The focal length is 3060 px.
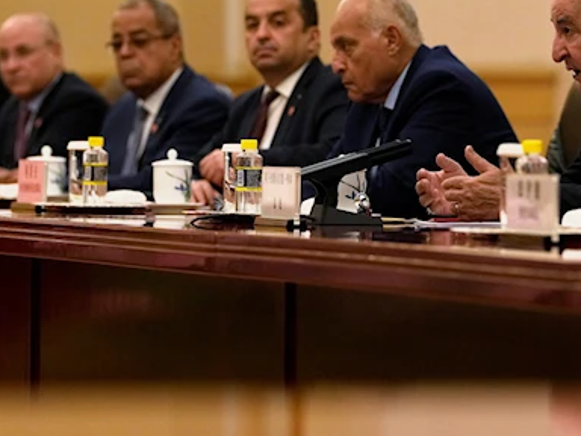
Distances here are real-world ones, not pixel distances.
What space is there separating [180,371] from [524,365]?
1.79 m

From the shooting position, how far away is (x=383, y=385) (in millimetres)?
4959

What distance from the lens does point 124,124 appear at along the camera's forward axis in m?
12.5

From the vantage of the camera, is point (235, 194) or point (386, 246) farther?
point (235, 194)

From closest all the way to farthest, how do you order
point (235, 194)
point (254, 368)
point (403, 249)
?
point (403, 249) < point (254, 368) < point (235, 194)

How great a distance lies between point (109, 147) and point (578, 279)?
8.47 m

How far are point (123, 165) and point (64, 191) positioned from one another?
339 centimetres

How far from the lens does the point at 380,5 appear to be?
9336mm

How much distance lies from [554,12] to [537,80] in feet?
18.4

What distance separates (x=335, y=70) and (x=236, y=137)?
1671 mm

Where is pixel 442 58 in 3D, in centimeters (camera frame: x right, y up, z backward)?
(45, 47, -907)

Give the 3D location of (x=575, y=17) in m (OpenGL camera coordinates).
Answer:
(0.69, 0.48, -7.40)

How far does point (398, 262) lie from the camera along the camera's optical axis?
4.70 metres

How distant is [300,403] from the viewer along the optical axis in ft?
5.56

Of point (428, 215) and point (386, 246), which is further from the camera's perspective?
point (428, 215)

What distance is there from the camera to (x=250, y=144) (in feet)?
22.6

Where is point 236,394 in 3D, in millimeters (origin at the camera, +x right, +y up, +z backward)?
(-30, -97, -1695)

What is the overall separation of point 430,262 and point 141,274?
195 centimetres

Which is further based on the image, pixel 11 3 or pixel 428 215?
pixel 11 3

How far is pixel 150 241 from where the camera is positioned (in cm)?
600

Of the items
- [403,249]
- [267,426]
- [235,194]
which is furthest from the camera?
[235,194]

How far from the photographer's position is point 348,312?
5.20 meters

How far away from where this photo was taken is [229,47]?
16.0m
